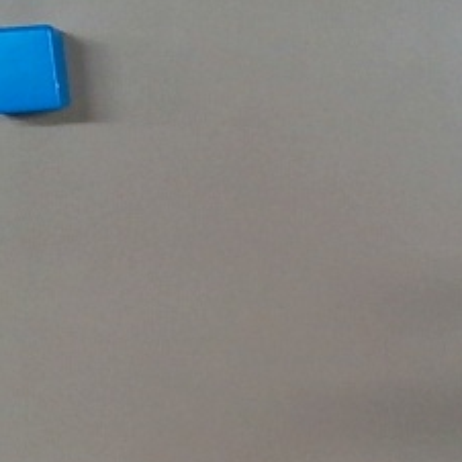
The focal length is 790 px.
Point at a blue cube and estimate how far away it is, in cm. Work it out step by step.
Position in the image: (17, 62)
Edge pixels: (16, 28), (23, 114)
Apparent size = √((23 − 16)² + (114 − 28)²) = 86 px
Real size ≈ 5.0 cm
Depth = focal length × real size / apparent size = 790 × 5.0 / 86 = 45.9 cm
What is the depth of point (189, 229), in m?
0.560
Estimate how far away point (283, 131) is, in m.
0.544
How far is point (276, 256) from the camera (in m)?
0.568
